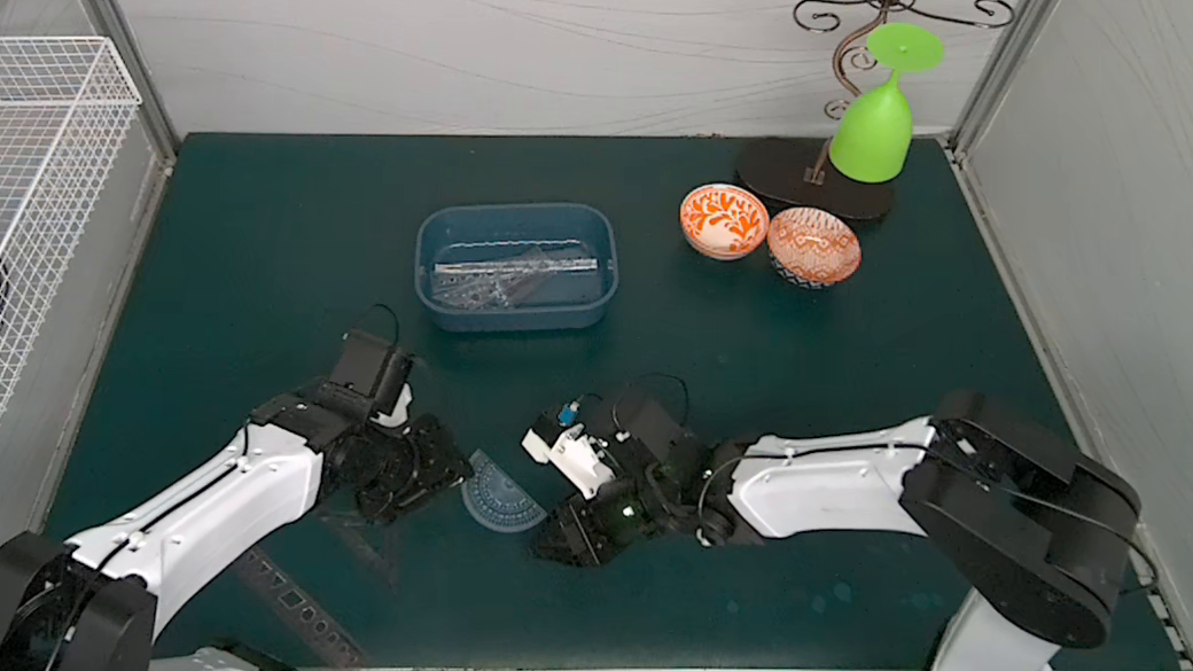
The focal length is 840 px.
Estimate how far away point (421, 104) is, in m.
1.206
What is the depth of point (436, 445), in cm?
79.2
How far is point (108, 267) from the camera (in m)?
1.138
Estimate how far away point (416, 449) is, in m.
0.786
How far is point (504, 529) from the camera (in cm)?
87.5
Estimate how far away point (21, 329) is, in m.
0.634
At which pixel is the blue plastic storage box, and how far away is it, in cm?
(480, 266), 107.8 cm
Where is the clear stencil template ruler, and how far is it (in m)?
(496, 285), 1.064 m
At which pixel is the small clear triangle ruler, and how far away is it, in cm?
(381, 544), 86.8 cm
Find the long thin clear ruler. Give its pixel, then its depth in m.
(503, 266), 1.076 m
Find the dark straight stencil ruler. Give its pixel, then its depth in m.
(267, 576), 0.848 m
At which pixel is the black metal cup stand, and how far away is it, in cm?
(797, 176), 117.3 cm
